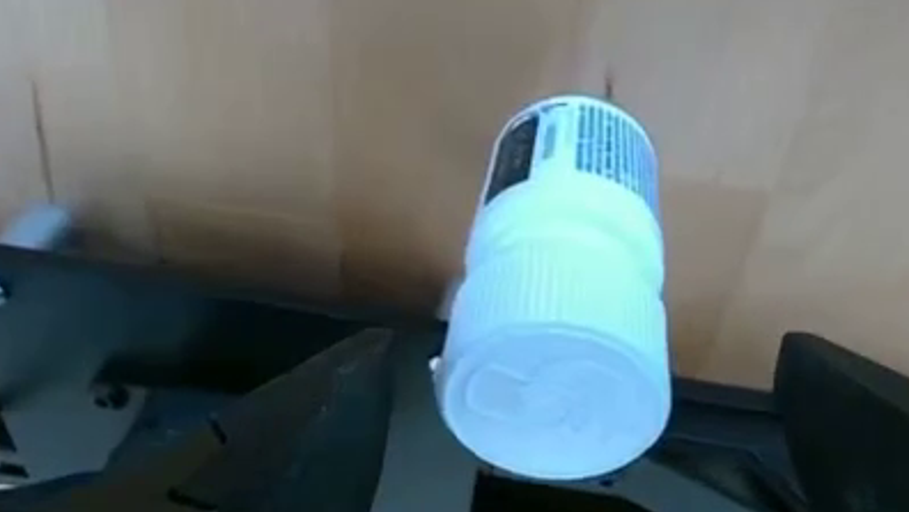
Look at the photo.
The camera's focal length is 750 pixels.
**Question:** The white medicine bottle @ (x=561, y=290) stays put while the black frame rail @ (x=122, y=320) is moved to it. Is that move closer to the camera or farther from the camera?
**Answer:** closer

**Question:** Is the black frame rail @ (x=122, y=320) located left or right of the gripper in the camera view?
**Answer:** left

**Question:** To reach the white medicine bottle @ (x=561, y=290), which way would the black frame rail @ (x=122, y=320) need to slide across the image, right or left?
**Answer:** right

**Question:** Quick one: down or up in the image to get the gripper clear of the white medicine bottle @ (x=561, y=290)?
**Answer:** down

